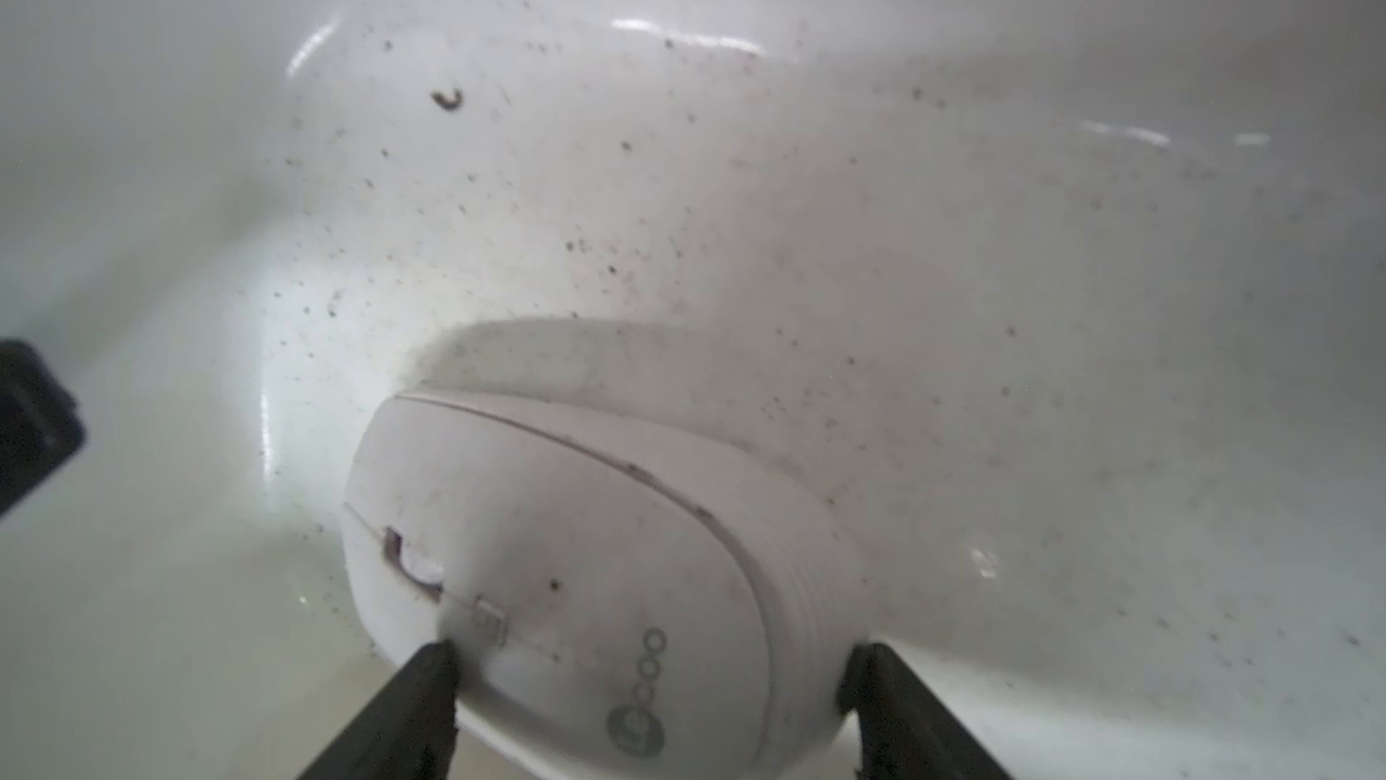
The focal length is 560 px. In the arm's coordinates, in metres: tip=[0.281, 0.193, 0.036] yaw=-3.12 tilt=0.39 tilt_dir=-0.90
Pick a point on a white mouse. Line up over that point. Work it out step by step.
White mouse: at (639, 582)
Where the gripper would land: (658, 680)
Gap right in the picture ≈ -0.001 m
Gap up in the picture ≈ 0.021 m
Picture right, in the arm's axes = (cos(yaw), sin(yaw)) = (cos(-3.12), sin(-3.12)) = (-1.000, -0.022)
Picture up, in the arm's axes = (-sin(yaw), cos(yaw)) = (0.022, -1.000)
Move = gap right * picture right + gap up * picture up = -0.001 * (-1.000, -0.022) + 0.021 * (0.022, -1.000) = (0.001, -0.021) m
Goal = tip + move = (0.281, 0.193) + (0.001, -0.021) = (0.282, 0.172) m
Length of the move = sqrt(0.001^2 + (-0.021)^2) = 0.021 m
Lined up before moving (within 0.02 m)? 0.021 >= 0.02, so no
